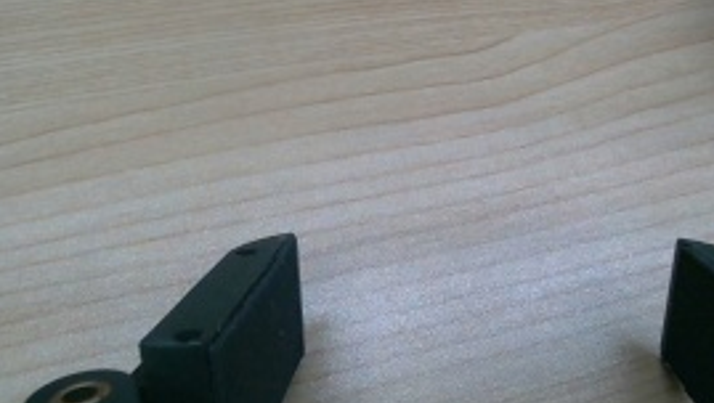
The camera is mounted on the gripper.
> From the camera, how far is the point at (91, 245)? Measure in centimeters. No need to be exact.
13 cm.
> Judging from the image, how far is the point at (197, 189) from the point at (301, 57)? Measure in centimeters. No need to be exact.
4 cm.
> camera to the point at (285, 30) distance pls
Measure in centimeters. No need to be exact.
16 cm.
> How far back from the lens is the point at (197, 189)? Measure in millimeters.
133 mm.
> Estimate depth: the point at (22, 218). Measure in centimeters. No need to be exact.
13 cm.
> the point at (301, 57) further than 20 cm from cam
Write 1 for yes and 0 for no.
0
